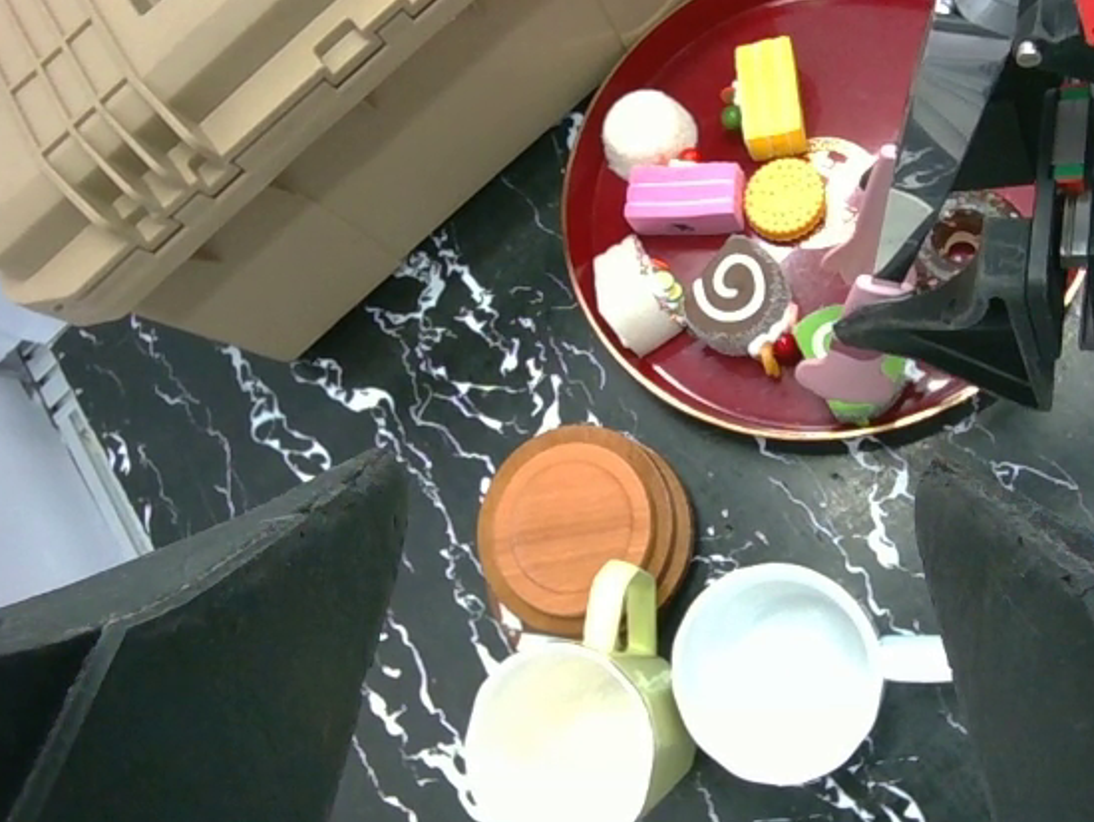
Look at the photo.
Before the grasp: does the pink cake slice at (683,198) fit within a 20 mm grip aperture? Return a boolean.
=> false
The cookie at (788,188): how wide? A rough figure will do.
=> 46 mm
What's the depth to the pale yellow mug? A rough figure will do.
=> 350 mm
depth from camera for the pink cake slice at (683,198)
A rough figure will do.
=> 491 mm
How much does the pink cake slice at (683,198) measure along its longest side? A rough figure will do.
=> 67 mm
